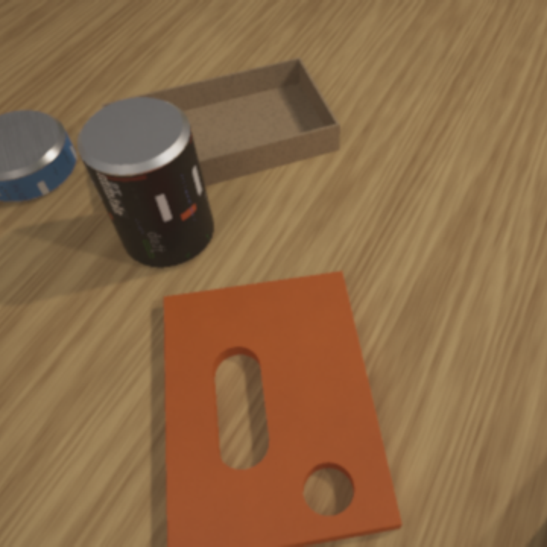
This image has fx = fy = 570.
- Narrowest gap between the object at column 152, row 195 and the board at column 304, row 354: 1.2 inches
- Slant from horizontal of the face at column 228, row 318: 0 degrees
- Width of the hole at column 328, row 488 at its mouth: 1.2 inches
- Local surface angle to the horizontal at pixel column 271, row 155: 90 degrees
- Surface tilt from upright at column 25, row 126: 90 degrees
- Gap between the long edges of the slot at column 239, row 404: 1.3 inches
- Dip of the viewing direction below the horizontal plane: 55 degrees
